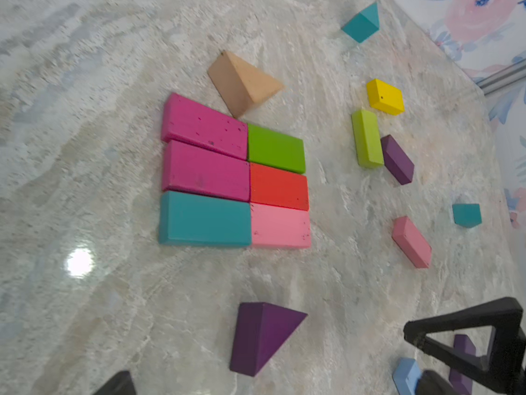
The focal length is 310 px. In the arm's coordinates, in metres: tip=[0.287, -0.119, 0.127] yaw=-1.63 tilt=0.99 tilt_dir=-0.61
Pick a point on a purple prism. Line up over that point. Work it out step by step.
Purple prism: pixel (267, 323)
Spot straight below the gripper: (152, 351)
Gap right in the image ≈ 0.061 m
Gap up in the image ≈ 0.014 m
Image right, in the arm's axes = (cos(yaw), sin(yaw)) = (cos(-1.63), sin(-1.63)) = (-0.059, -0.998)
Image up, in the arm's axes = (-sin(yaw), cos(yaw)) = (0.998, -0.059)
Move = gap right · image right + gap up · image up = 0.061 · (-0.059, -0.998) + 0.014 · (0.998, -0.059) = (0.010, -0.062) m
Target = tip + move = (0.287, -0.119) + (0.010, -0.062) = (0.297, -0.181) m
Distance to move = √(0.010² + (-0.062)²) = 0.063 m
Lined up before moving (within 0.02 m)? 0.063 ≥ 0.02, so no
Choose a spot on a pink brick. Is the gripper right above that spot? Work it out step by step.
Pink brick: pixel (195, 124)
Spot straight below the gripper: (152, 351)
Gap right in the image ≈ 0.006 m
Gap up in the image ≈ 0.134 m
Image right, in the arm's axes = (cos(yaw), sin(yaw)) = (cos(-1.63), sin(-1.63)) = (-0.059, -0.998)
Image up, in the arm's axes = (-sin(yaw), cos(yaw)) = (0.998, -0.059)
Move = gap right · image right + gap up · image up = 0.006 · (-0.059, -0.998) + 0.134 · (0.998, -0.059) = (0.133, -0.014) m
Target = tip + move = (0.287, -0.119) + (0.133, -0.014) = (0.420, -0.133) m
Distance to move = √(0.133² + (-0.014)²) = 0.134 m
Lined up (within 0.02 m)? 0.134 ≥ 0.02, so no
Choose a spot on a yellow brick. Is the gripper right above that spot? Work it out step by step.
Yellow brick: pixel (385, 96)
Spot straight below the gripper: (152, 351)
Gap right in the image ≈ 0.251 m
Gap up in the image ≈ 0.264 m
Image right, in the arm's axes = (cos(yaw), sin(yaw)) = (cos(-1.63), sin(-1.63)) = (-0.059, -0.998)
Image up, in the arm's axes = (-sin(yaw), cos(yaw)) = (0.998, -0.059)
Move = gap right · image right + gap up · image up = 0.251 · (-0.059, -0.998) + 0.264 · (0.998, -0.059) = (0.249, -0.266) m
Target = tip + move = (0.287, -0.119) + (0.249, -0.266) = (0.536, -0.385) m
Distance to move = √(0.249² + (-0.266)²) = 0.364 m
Lined up (within 0.02 m)? 0.364 ≥ 0.02, so no
